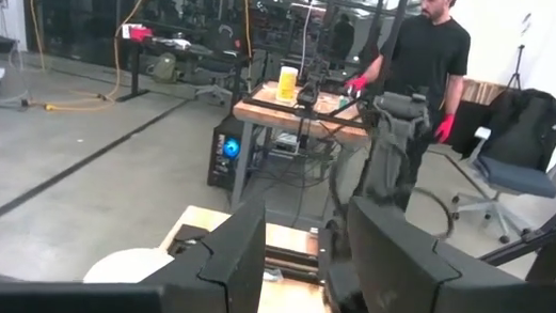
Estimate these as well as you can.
| depth of point (88, 97) (centimeters) | 420 |
| farther object (point (52, 199) | point (37, 5)) | point (37, 5) |
| distance camera to point (351, 296) (centimeters) | 35 |
| point (37, 5)–point (194, 113) distance (centimeters) | 276 |
| relative depth point (194, 113) wrt point (512, 219) (centimeters) | 147 |
